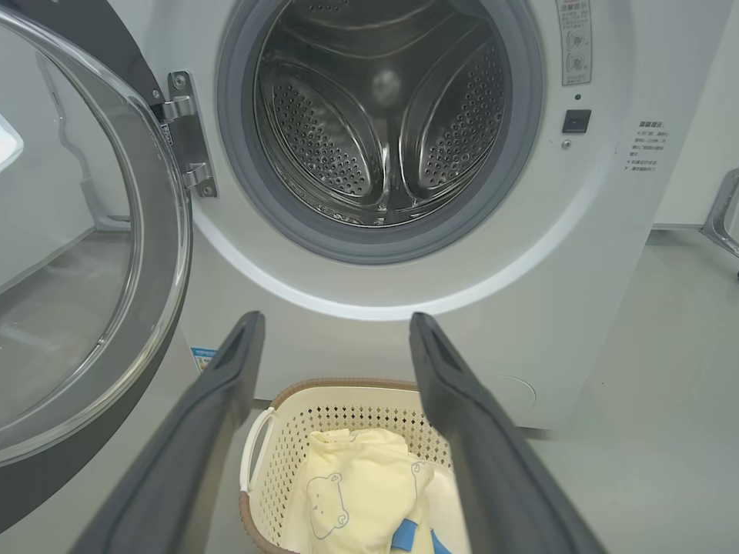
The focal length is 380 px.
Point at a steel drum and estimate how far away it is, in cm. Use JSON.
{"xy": [383, 131], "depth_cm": 42.3}
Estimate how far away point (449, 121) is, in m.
0.39
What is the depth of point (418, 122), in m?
0.41
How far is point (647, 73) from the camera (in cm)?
30.3
